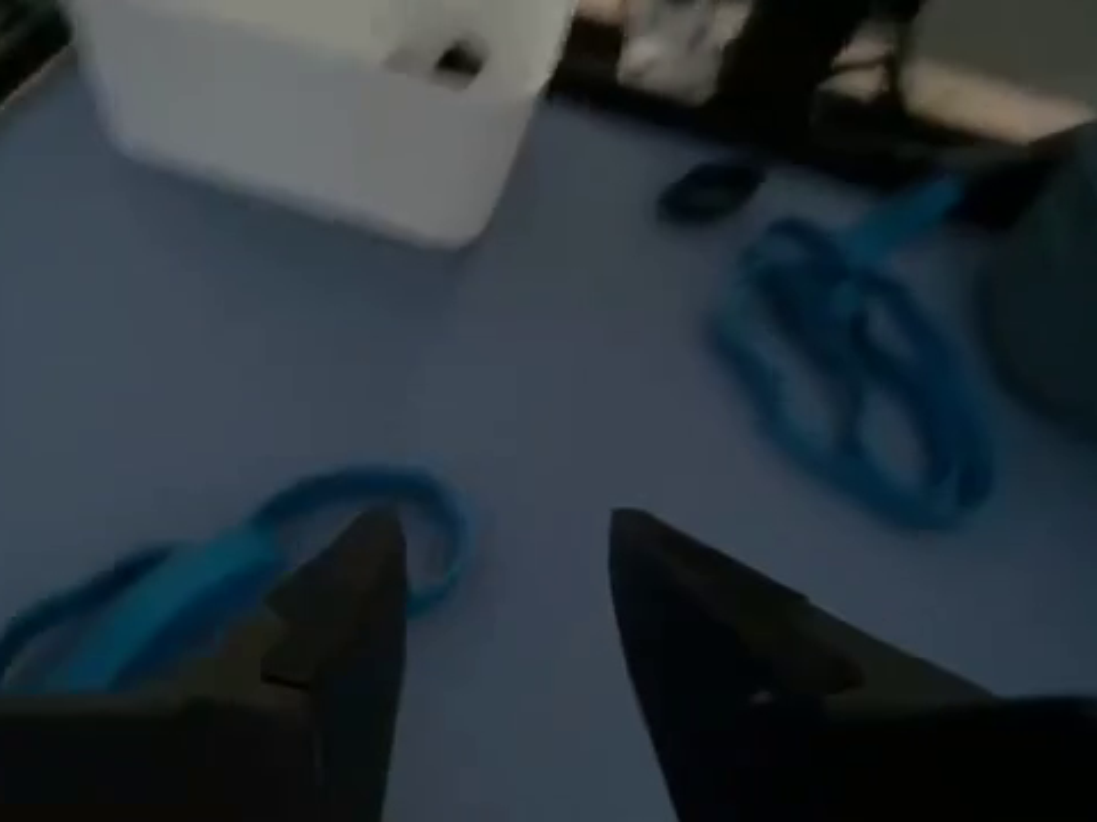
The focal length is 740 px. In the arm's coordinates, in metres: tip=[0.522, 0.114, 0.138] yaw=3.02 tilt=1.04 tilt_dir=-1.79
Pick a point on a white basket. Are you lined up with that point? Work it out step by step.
White basket: at (273, 94)
Going straight down, the gripper lands at: (410, 769)
Offset right in the picture ≈ -0.070 m
Offset up in the picture ≈ 0.221 m
Picture right, in the arm's axes = (cos(yaw), sin(yaw)) = (cos(3.02), sin(3.02)) = (-0.993, 0.121)
Picture up, in the arm's axes = (-sin(yaw), cos(yaw)) = (-0.121, -0.993)
Move = offset right · picture right + offset up · picture up = -0.070 · (-0.993, 0.121) + 0.221 · (-0.121, -0.993) = (0.043, -0.228) m
Goal = tip + move = (0.522, 0.114) + (0.043, -0.228) = (0.565, -0.114) m
Distance to move = √(0.043² + (-0.228)²) = 0.232 m
Lined up (within 0.02 m)? 0.232 ≥ 0.02, so no
